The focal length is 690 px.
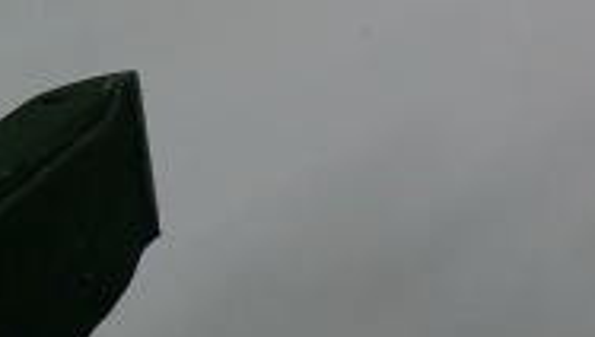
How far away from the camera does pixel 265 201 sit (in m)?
0.197

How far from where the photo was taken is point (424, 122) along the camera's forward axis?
0.198 meters

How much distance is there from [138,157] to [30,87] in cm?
16.1

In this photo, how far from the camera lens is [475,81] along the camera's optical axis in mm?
201

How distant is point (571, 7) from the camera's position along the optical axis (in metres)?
0.206

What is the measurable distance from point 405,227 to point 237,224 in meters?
0.046

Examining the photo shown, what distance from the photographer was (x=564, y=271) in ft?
0.542

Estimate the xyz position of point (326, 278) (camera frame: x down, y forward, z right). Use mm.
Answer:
(28, 181, 8)

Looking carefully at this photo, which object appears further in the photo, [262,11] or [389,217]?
[262,11]

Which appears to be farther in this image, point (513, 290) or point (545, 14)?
point (545, 14)

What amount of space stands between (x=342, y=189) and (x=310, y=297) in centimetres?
3.1

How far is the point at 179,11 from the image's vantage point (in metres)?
0.245

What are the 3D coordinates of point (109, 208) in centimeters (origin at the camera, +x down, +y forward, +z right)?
(0.4, 8.9, -2.1)

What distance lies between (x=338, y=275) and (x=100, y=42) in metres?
0.121

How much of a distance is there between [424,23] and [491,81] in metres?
0.032

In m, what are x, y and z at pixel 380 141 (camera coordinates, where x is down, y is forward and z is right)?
(-0.008, 0.198, 0.024)

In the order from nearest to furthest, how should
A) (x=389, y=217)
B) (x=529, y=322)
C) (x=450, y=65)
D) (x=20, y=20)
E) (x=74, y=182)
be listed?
(x=74, y=182)
(x=529, y=322)
(x=389, y=217)
(x=450, y=65)
(x=20, y=20)

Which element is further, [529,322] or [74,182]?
[529,322]

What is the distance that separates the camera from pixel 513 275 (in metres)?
0.168

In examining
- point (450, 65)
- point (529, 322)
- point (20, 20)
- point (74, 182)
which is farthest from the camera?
point (20, 20)

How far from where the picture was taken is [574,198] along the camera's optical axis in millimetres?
174

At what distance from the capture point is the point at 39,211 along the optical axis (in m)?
0.077

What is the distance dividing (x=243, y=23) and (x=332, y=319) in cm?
10.7
